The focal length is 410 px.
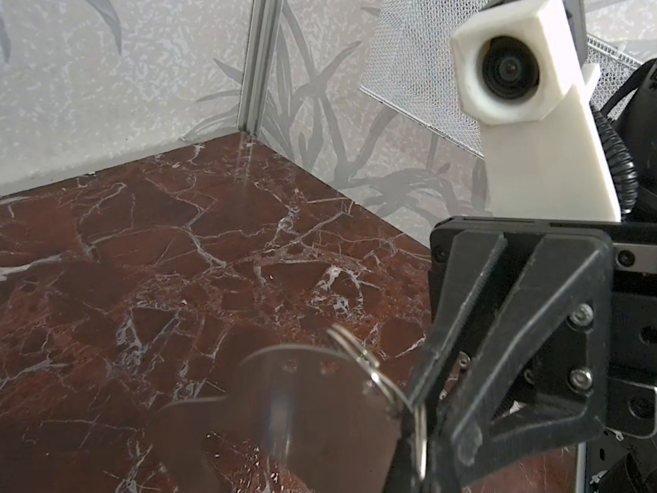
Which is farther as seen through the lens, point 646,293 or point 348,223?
point 348,223

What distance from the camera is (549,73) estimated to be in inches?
4.57

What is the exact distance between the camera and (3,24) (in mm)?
517

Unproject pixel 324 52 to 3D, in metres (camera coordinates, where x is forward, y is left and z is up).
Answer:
(0.737, 0.001, 0.322)

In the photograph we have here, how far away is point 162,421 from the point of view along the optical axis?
1.326 ft

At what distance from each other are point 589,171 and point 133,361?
0.428m

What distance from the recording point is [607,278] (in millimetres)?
119

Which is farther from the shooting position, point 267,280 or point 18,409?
point 267,280

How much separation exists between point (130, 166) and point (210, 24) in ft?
0.818

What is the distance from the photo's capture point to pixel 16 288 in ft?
1.562

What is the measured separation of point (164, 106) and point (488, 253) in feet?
2.284

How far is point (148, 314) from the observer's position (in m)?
0.483

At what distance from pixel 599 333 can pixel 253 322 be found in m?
0.419

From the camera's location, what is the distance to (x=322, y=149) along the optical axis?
821mm

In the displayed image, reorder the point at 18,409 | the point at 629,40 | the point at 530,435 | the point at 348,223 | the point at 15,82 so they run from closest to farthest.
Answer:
1. the point at 530,435
2. the point at 18,409
3. the point at 629,40
4. the point at 15,82
5. the point at 348,223

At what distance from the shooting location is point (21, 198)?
0.567 metres

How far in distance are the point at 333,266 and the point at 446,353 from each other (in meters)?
0.492

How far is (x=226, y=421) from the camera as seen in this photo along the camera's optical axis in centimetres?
41.2

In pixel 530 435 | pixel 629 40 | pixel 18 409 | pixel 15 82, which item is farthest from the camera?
pixel 15 82

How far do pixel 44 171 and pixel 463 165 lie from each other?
0.590m

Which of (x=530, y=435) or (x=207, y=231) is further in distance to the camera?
(x=207, y=231)

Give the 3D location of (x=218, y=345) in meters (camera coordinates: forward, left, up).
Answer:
(0.473, 0.107, -0.095)

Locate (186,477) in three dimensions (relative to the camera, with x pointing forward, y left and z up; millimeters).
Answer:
(374, 107, -173)
